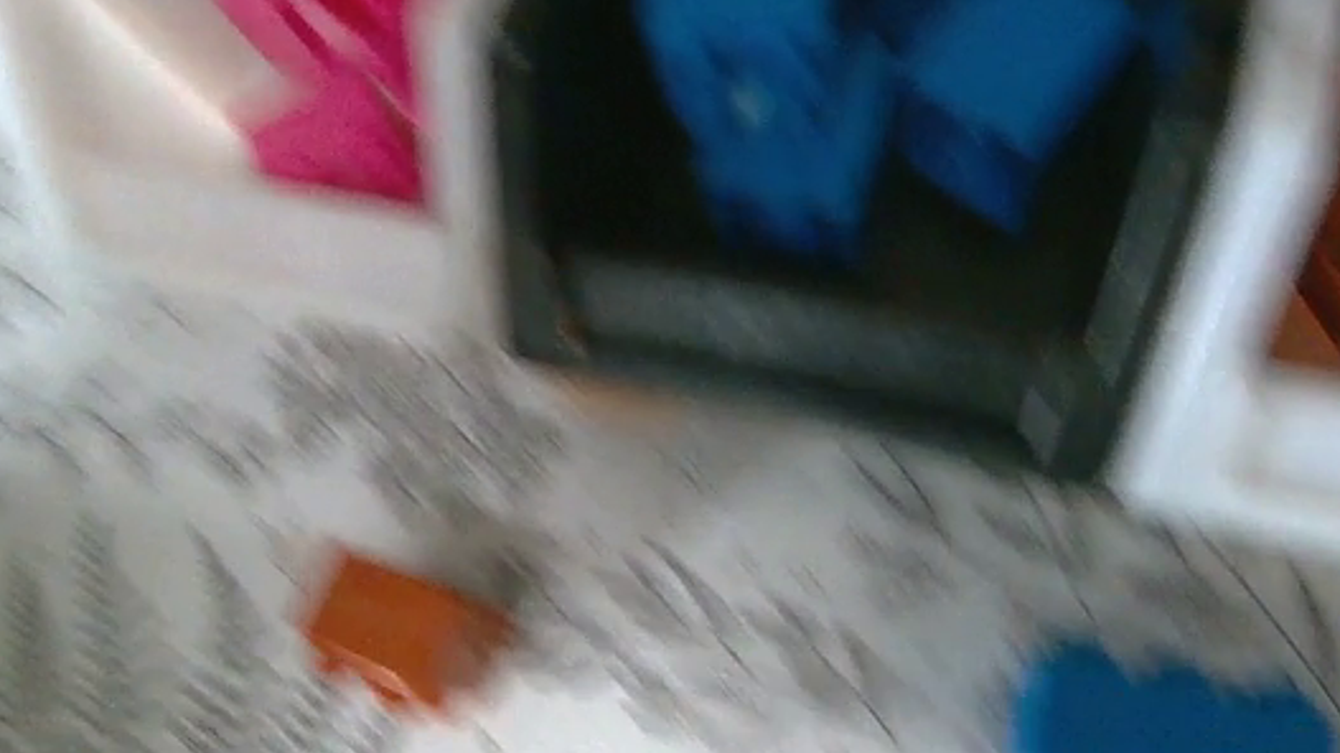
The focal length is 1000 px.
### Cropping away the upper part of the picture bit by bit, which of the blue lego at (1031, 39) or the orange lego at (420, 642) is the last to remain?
the orange lego

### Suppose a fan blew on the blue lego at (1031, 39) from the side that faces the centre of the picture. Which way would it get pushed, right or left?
right

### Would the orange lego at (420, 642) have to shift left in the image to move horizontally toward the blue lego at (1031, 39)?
no

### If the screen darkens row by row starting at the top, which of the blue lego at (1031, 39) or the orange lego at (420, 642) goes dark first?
the blue lego

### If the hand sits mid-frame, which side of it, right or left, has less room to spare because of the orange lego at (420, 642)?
left

